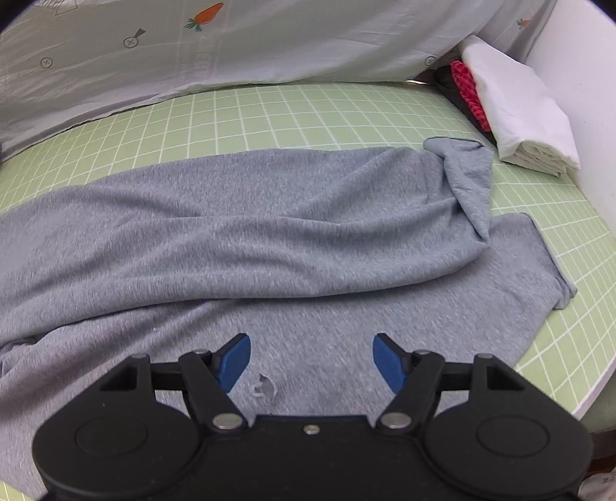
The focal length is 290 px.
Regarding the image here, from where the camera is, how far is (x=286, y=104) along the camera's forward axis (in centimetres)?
41.2

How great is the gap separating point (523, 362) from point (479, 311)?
2.91 inches

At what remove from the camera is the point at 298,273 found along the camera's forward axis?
229 mm

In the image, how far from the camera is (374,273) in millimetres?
237

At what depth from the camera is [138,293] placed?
199 millimetres

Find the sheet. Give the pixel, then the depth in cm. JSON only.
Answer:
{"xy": [268, 42], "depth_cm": 39.4}

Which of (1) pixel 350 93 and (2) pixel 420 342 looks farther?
(1) pixel 350 93

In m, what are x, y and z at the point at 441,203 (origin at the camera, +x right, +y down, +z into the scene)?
(0.136, -0.074, 0.286)

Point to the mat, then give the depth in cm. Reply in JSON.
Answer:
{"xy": [308, 112], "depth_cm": 40.2}

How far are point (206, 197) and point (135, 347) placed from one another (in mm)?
164

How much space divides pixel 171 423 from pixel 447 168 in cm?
36.0

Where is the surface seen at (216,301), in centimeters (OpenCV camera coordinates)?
(-7.8, 2.4, 21.5)

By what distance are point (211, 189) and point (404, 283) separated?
0.700ft

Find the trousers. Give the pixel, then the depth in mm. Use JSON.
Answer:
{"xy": [250, 239], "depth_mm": 247}

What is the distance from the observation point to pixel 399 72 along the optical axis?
477 mm

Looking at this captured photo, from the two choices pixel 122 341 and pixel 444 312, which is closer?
pixel 122 341

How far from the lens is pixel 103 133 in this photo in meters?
0.352

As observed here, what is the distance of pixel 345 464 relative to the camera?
0.146ft

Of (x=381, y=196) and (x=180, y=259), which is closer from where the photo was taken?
(x=180, y=259)

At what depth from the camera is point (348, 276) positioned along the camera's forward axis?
0.232 metres
